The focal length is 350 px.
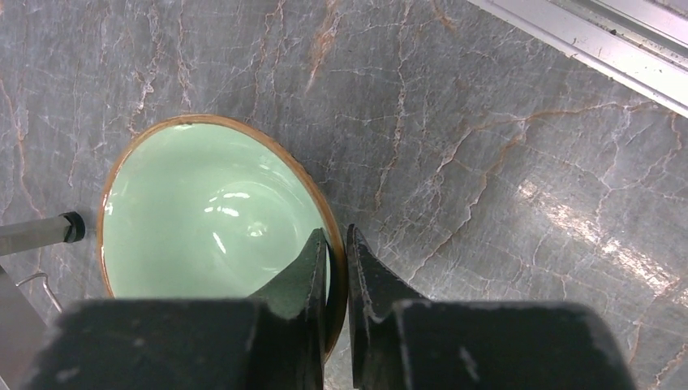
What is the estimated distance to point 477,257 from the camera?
16.1 cm

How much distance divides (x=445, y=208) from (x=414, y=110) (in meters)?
0.048

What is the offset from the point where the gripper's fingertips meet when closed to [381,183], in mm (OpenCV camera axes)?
(21, -23, 24)

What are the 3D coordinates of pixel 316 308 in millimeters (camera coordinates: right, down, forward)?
(-6, 27, 86)

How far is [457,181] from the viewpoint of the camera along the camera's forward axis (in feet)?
0.524

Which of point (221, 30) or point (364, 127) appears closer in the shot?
point (364, 127)

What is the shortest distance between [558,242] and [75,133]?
0.314m

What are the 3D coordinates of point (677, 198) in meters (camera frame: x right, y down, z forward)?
(0.127, 0.001, 0.131)

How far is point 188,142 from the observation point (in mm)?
147

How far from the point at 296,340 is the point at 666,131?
15.6 cm

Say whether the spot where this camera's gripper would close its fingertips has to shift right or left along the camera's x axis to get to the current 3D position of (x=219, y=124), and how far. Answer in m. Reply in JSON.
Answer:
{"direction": "left", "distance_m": 0.046}

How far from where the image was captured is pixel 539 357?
31mm

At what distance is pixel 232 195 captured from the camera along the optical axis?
16.7 centimetres

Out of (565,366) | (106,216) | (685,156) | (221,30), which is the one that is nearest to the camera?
(565,366)

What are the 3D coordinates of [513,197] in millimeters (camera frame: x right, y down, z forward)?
(74, 0, 152)

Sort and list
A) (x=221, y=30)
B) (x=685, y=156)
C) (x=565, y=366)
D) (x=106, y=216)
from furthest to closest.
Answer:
(x=221, y=30) > (x=106, y=216) > (x=685, y=156) > (x=565, y=366)

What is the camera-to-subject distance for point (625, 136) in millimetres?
135

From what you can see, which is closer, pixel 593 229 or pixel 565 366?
pixel 565 366

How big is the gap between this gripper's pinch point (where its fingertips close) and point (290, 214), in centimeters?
2.6

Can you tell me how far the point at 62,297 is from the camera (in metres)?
0.287

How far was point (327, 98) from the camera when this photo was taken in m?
0.179

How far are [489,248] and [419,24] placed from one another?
0.347ft

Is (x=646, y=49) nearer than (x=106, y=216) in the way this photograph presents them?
Yes

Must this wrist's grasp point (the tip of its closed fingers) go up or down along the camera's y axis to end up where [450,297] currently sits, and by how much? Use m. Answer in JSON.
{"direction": "down", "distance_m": 0.032}

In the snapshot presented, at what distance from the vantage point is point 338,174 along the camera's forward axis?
0.595ft

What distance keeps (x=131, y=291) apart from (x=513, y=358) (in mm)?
178

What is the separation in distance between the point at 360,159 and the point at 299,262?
85 mm
